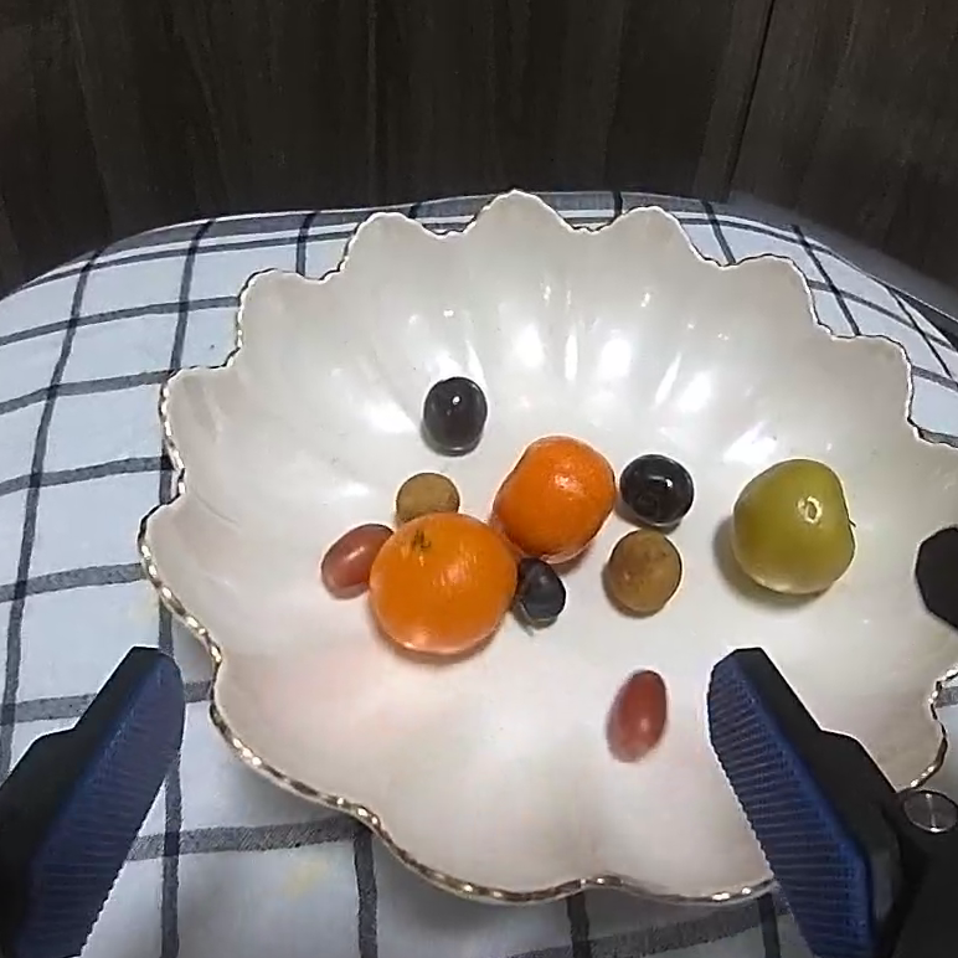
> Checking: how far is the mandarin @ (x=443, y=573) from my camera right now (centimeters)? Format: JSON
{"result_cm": 23.0}
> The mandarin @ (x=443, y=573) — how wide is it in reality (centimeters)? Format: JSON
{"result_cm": 4.6}
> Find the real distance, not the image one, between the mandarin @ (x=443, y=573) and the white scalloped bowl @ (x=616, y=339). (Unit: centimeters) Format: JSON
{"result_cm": 15.4}
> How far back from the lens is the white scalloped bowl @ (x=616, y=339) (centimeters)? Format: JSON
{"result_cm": 33.1}
